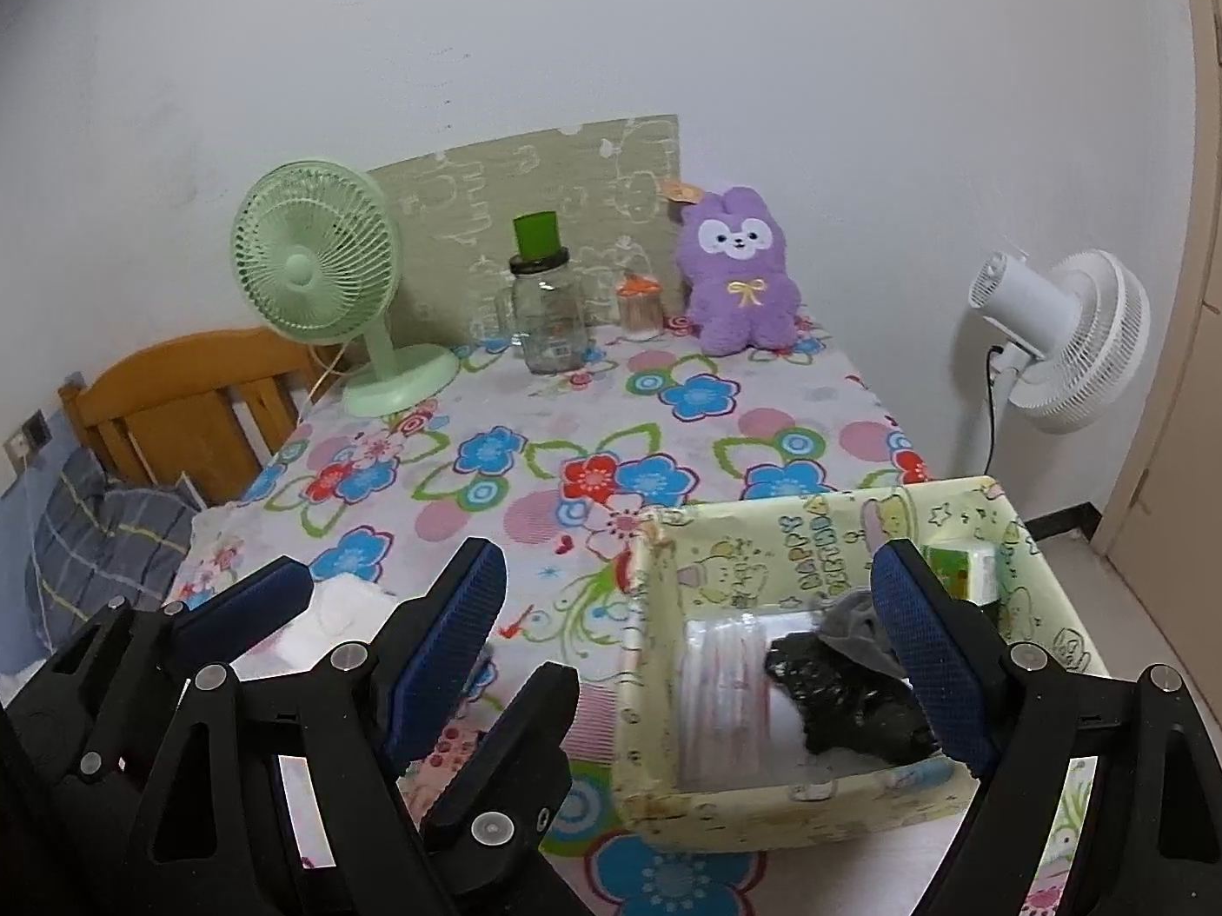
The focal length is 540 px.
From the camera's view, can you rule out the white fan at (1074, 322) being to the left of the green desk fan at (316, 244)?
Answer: Yes
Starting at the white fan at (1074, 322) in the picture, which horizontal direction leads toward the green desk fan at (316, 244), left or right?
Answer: Left
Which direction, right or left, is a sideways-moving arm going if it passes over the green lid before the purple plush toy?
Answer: Right
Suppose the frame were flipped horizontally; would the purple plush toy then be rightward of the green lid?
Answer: No
